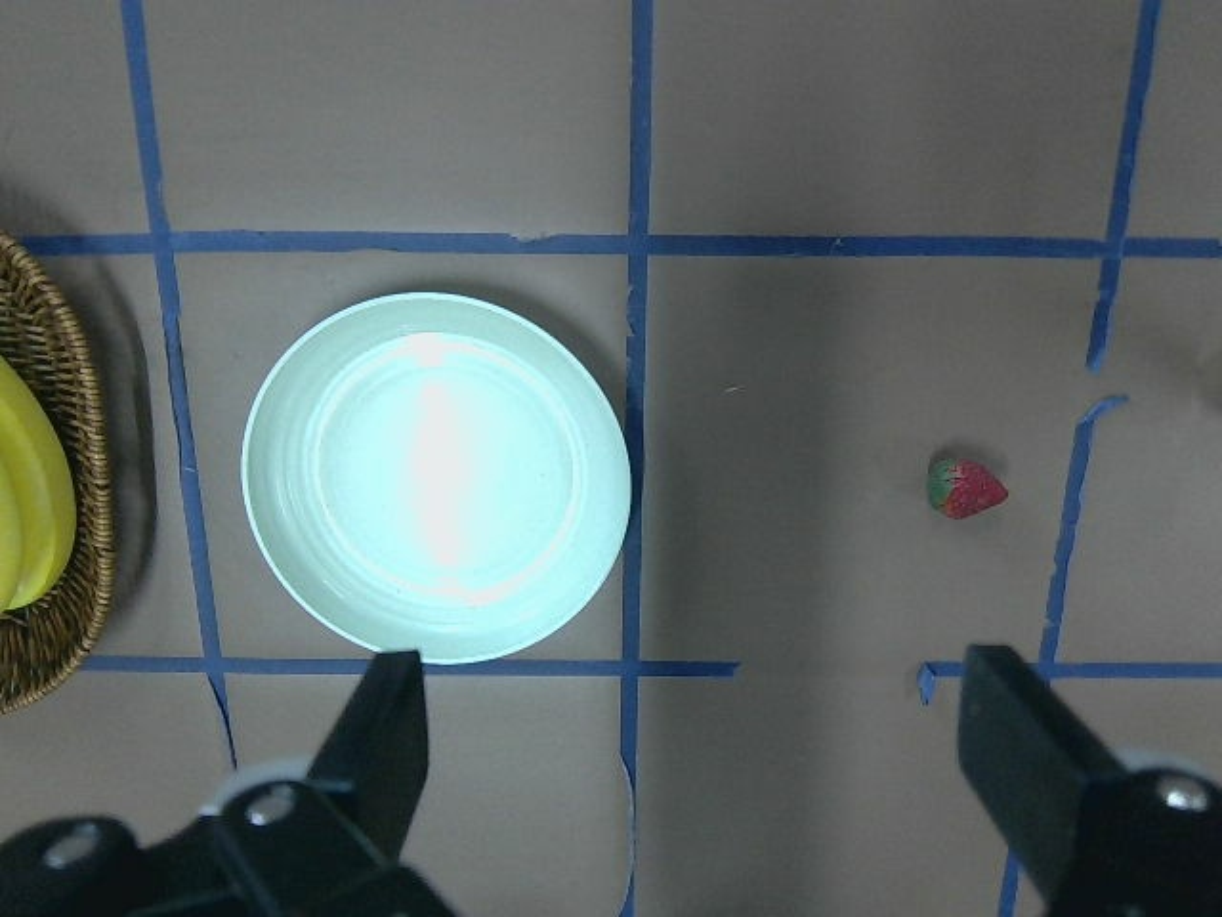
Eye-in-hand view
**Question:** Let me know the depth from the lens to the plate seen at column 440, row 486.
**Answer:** about 47.2 cm

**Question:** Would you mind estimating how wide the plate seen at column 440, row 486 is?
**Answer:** about 19.6 cm

